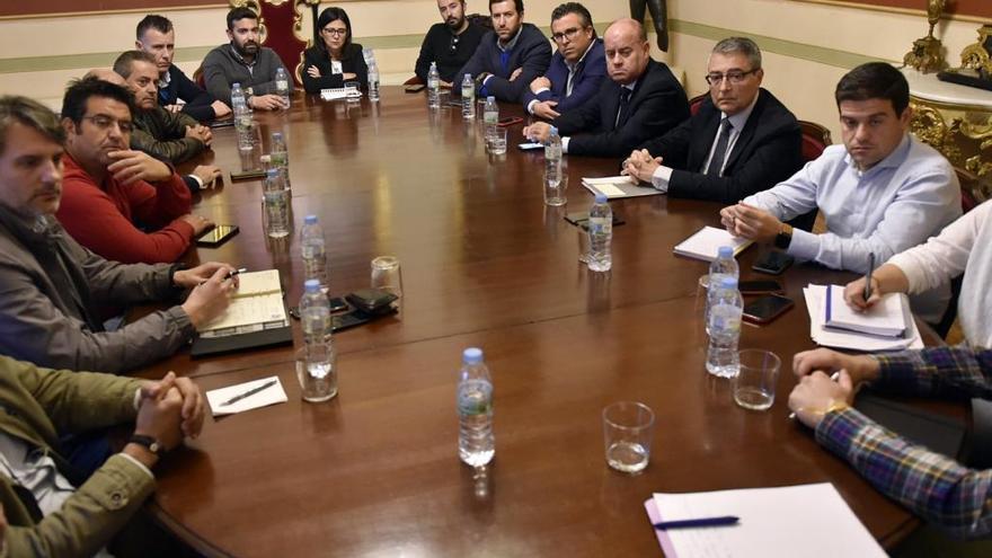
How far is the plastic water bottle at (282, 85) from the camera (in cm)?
450.4
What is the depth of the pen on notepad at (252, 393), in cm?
150.6
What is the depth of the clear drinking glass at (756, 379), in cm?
145.3
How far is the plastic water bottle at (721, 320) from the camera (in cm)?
155.6
